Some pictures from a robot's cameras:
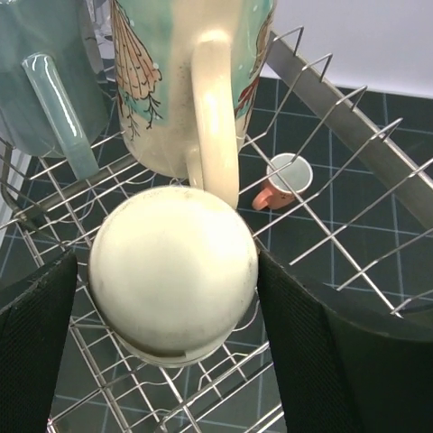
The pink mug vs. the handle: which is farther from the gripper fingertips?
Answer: pink mug
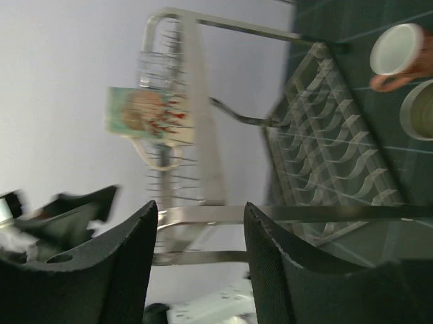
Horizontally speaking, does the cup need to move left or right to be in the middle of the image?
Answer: left
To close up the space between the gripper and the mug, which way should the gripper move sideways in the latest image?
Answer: right
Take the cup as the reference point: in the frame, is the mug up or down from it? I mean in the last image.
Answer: up
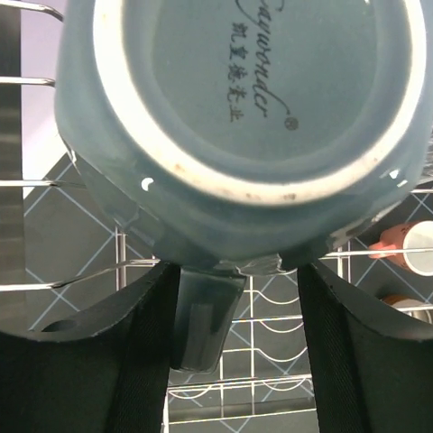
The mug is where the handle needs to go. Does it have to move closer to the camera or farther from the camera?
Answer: farther
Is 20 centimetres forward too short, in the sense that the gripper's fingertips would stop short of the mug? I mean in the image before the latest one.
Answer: Yes.
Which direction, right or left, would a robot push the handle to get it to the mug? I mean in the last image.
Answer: right
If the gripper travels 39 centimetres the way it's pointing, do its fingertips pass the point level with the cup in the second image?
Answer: Yes.
